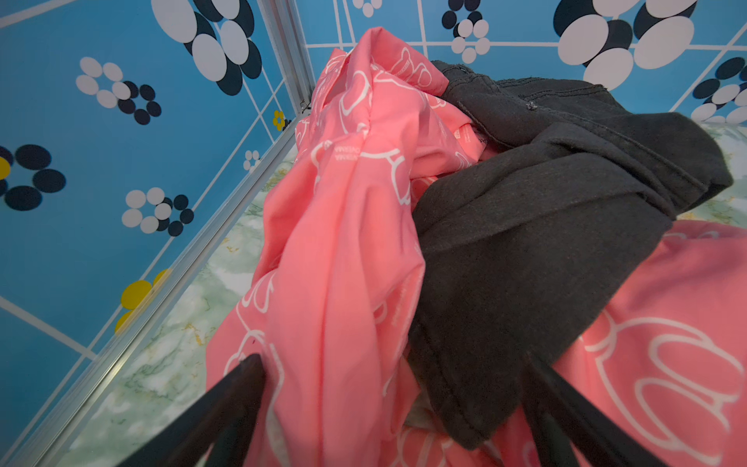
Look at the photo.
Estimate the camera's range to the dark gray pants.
The distance from the camera to the dark gray pants is 12.9 cm.

